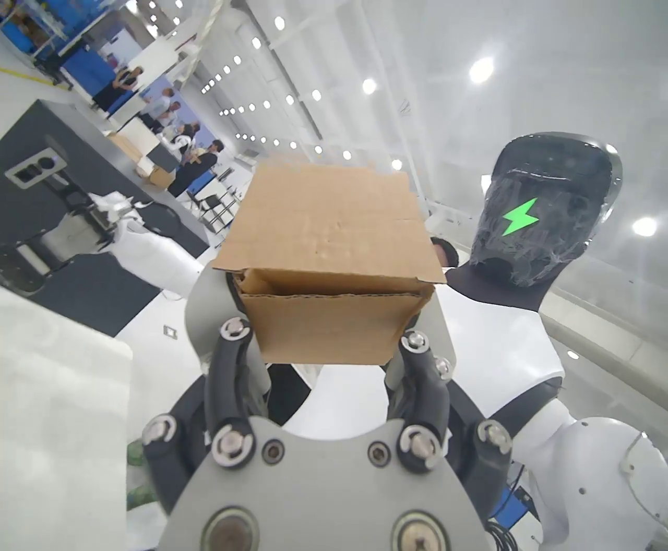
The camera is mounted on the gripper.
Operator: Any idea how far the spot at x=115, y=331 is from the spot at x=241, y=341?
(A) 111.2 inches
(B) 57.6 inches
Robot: B
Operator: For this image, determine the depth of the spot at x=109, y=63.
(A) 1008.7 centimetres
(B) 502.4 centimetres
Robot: B
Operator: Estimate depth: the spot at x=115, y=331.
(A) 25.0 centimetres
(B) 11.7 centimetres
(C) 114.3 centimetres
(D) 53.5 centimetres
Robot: C
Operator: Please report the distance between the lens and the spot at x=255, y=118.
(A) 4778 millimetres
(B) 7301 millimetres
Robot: B
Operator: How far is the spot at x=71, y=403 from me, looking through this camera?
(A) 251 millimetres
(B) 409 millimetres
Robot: B
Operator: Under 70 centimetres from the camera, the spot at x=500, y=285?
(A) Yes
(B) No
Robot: A
